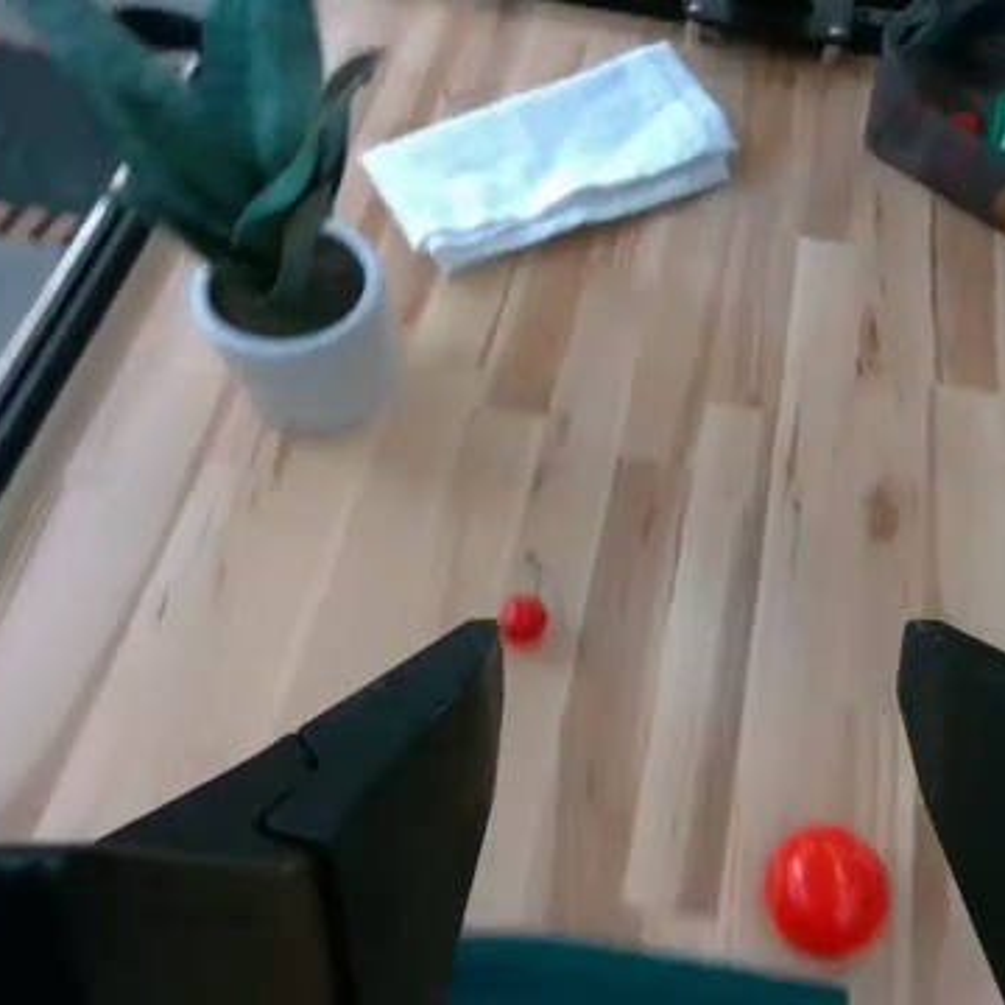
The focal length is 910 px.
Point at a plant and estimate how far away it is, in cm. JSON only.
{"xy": [224, 135], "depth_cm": 40.3}
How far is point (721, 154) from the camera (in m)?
0.618
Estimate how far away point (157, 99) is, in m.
0.390
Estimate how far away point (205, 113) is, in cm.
40.1
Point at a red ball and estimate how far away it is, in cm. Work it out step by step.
Location: (827, 869)
Endpoints: (782, 935), (869, 849)
Size in pixels = √((869 − 782)² + (935 − 849)²) = 122 px
Physical size ≈ 5.3 cm
Distance = focal length × physical size ÷ size in pixels = 910 × 5.3 ÷ 122 = 39.5 cm
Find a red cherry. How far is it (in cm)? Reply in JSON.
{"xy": [523, 612], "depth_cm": 45.1}
